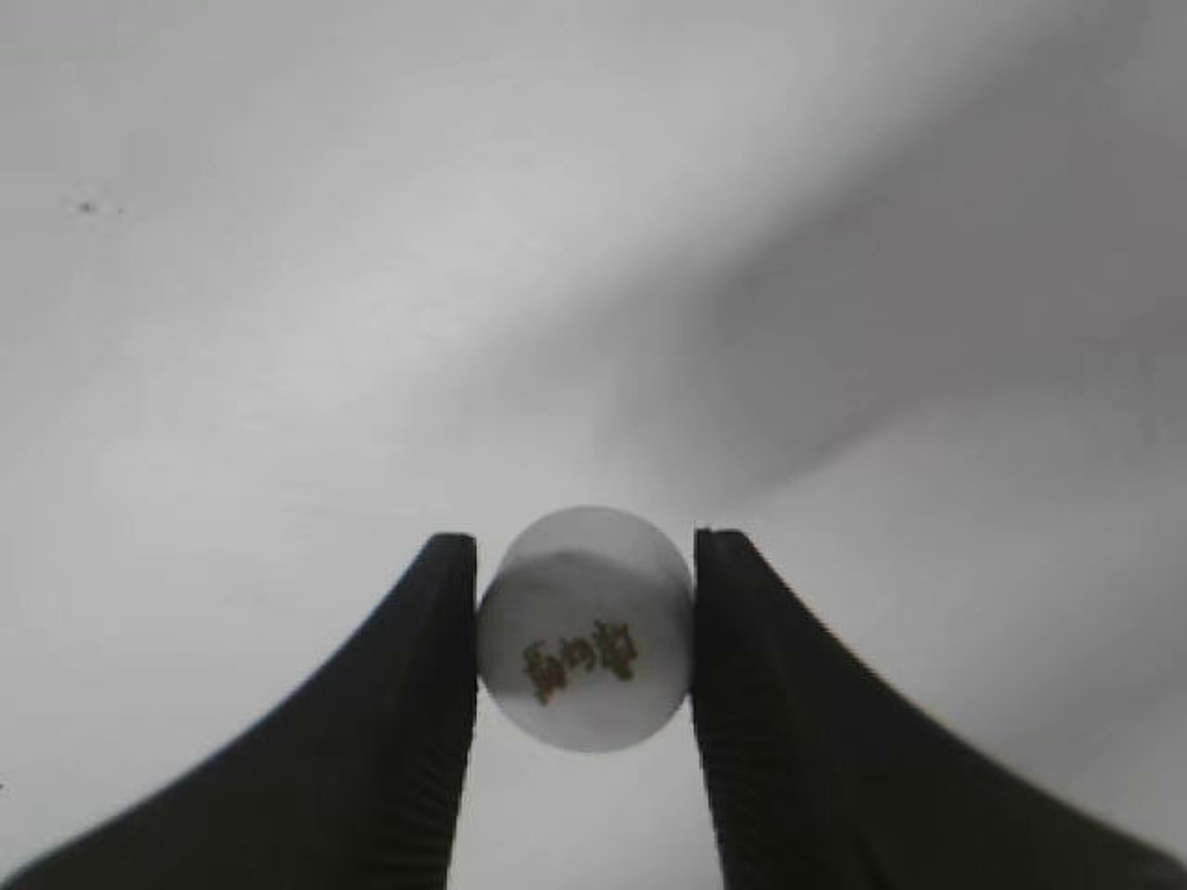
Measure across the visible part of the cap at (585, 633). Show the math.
Real span ≈ 3.1 cm
Endpoints: (585, 507), (585, 751)
Span in pixels = 751 − 507 = 244 px
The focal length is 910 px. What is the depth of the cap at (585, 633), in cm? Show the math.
Distance from the camera = focal length × real span / span in pixels = 910 × 3.1 / 244 = 11.6 cm
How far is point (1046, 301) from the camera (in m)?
0.144
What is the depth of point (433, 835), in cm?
8.7
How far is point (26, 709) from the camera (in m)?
0.204
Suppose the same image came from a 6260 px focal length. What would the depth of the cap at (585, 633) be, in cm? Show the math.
Distance from the camera = focal length × real span / span in pixels = 6260 × 3.1 / 244 = 79.5 cm
